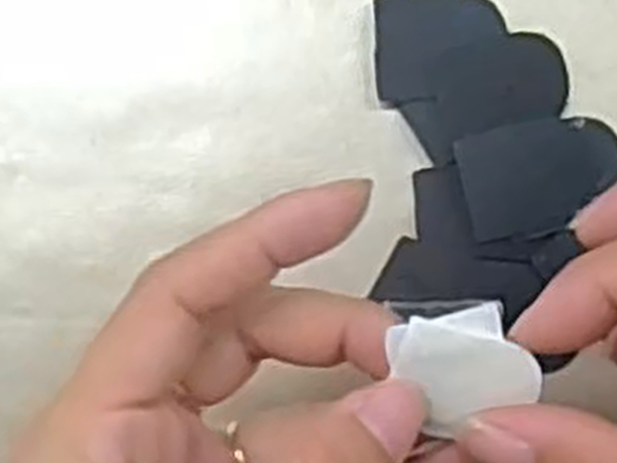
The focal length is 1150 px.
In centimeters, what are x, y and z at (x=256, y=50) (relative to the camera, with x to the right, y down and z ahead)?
(-1.4, -4.7, 30.2)

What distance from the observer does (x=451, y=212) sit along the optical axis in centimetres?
29.8

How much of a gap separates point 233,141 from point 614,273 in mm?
121

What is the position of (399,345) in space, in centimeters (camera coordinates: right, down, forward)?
(1.8, 2.3, 23.0)

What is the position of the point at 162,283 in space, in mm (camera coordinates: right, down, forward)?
(-28, 10, 218)

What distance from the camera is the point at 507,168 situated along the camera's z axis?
0.970 ft

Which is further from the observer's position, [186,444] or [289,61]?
[289,61]

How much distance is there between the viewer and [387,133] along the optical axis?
0.30 meters

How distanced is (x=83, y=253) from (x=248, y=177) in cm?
4.7

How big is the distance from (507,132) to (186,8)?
8.9cm

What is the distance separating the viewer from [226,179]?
302 millimetres

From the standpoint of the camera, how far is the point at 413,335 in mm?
228

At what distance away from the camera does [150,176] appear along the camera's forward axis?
0.30m

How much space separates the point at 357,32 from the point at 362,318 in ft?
0.31

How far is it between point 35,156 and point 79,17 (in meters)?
0.04

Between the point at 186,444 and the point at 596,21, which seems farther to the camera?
the point at 596,21

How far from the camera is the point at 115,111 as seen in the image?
302 mm

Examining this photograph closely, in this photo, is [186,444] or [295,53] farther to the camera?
[295,53]

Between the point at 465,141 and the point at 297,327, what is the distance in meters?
0.08

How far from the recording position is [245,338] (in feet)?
0.79

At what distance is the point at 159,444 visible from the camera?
0.735 feet
